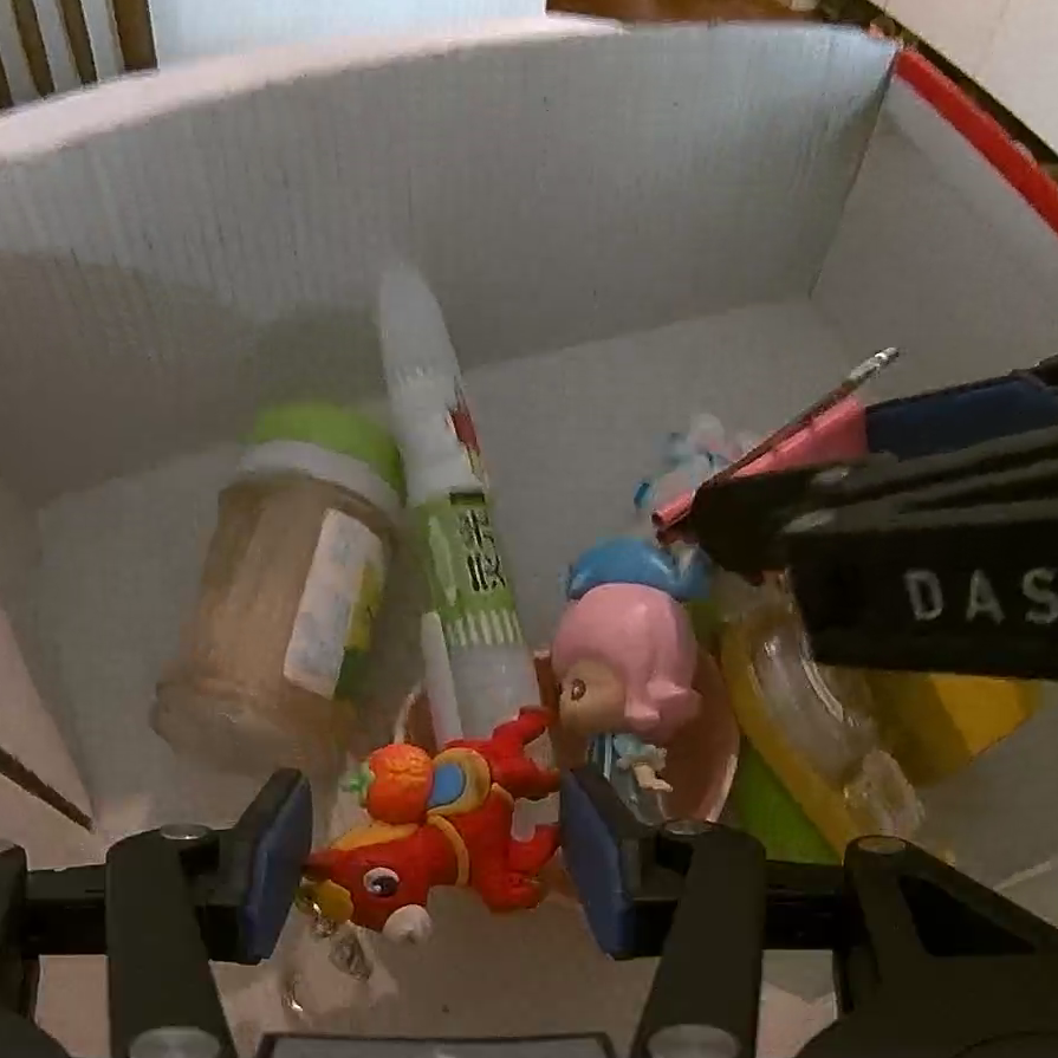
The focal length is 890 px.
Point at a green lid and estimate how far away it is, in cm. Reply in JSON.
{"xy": [349, 432], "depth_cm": 20.2}
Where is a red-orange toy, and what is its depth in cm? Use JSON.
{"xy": [441, 811], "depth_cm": 13.2}
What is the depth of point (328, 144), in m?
0.182
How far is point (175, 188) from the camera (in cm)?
17.5
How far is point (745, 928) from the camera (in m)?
0.076
